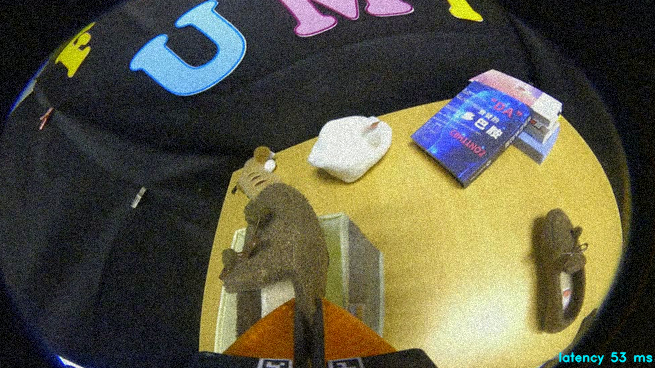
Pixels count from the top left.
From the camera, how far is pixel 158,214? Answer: Around 0.74 m.
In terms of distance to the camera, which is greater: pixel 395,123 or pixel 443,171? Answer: Pixel 395,123, I'd say.
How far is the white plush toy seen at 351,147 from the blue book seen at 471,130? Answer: 0.26 m or so.
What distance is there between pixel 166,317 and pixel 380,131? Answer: 1.05 m or so.
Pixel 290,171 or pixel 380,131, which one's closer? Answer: Pretty sure it's pixel 380,131.
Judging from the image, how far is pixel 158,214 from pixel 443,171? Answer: Looks like 1.04 m.
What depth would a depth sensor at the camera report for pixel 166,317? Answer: The camera is 0.55 m from pixel 166,317.
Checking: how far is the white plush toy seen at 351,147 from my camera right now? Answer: The camera is 0.42 m from the white plush toy seen at 351,147.
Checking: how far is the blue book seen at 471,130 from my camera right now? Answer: The blue book seen at 471,130 sits about 0.37 m away.
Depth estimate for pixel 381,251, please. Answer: Close to 0.37 m.
